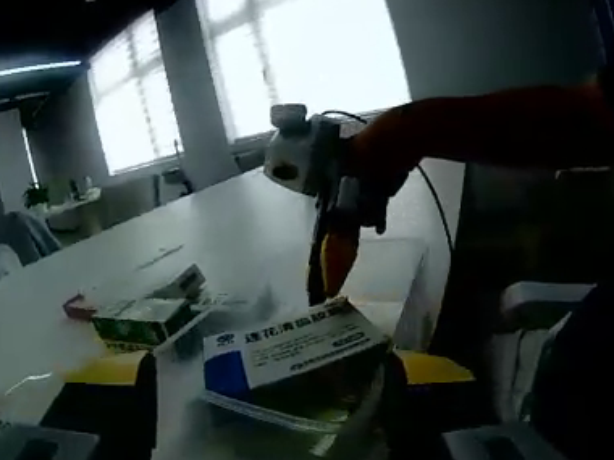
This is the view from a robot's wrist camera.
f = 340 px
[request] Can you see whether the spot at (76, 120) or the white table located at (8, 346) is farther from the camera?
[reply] spot at (76, 120)
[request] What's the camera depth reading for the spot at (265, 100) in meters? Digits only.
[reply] 2.77
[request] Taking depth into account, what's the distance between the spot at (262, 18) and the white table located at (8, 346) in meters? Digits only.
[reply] 2.87
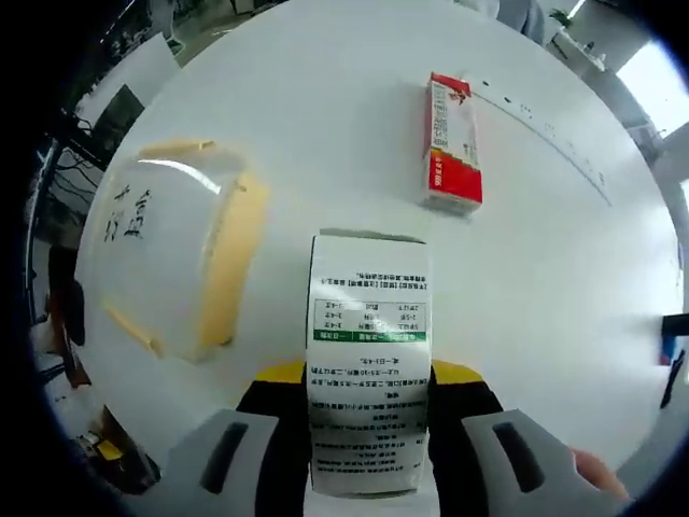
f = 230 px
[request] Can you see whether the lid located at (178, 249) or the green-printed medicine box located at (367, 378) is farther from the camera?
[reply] lid
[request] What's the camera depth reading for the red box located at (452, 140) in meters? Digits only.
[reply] 0.14
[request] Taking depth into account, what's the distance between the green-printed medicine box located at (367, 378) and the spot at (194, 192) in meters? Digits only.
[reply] 0.17
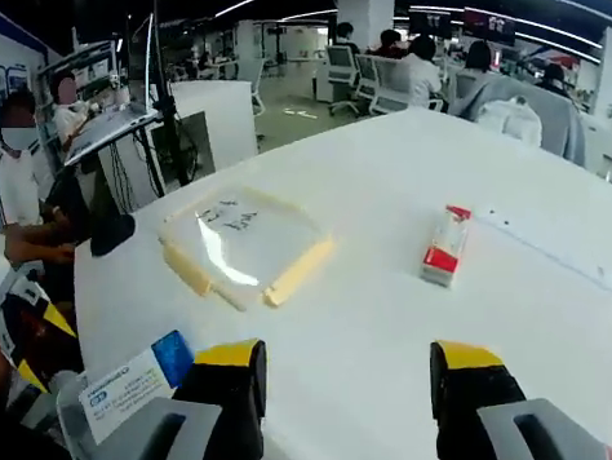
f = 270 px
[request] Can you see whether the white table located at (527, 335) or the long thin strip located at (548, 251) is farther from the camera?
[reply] long thin strip
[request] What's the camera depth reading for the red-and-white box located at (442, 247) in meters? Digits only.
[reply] 0.30
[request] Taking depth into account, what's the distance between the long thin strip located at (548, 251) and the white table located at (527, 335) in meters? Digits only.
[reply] 0.18
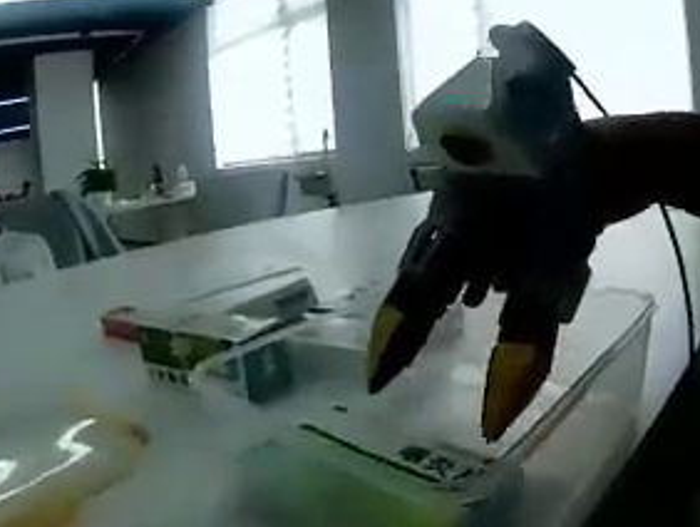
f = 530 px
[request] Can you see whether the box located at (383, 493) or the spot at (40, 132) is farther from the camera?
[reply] spot at (40, 132)
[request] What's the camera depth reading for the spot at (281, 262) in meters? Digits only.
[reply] 0.85
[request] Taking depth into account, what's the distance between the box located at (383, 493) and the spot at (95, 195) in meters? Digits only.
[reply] 4.10
